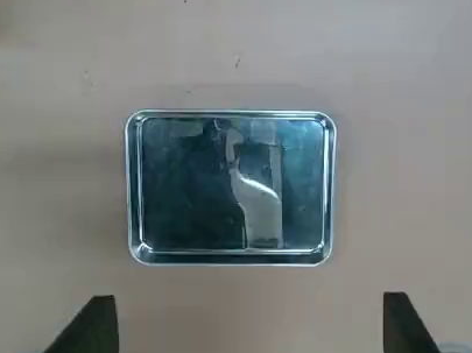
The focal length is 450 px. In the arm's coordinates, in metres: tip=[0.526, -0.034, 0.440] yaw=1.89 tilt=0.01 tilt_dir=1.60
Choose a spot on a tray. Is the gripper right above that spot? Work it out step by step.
Tray: at (231, 185)
Where the gripper would land: (269, 141)
Offset right in the picture ≈ -0.052 m
Offset up in the picture ≈ -0.058 m
Picture right, in the arm's axes = (cos(yaw), sin(yaw)) = (cos(1.89), sin(1.89)) = (-0.314, 0.949)
Picture up, in the arm's axes = (-sin(yaw), cos(yaw)) = (-0.949, -0.314)
Move = offset right × picture right + offset up × picture up = -0.052 × (-0.314, 0.949) + (-0.058) × (-0.949, -0.314) = (0.071, -0.031) m
Goal = tip + move = (0.526, -0.034) + (0.071, -0.031) = (0.597, -0.065) m
Distance to move = √(0.071² + (-0.031)²) = 0.077 m
Lined up (within 0.02 m)? 0.077 ≥ 0.02, so no
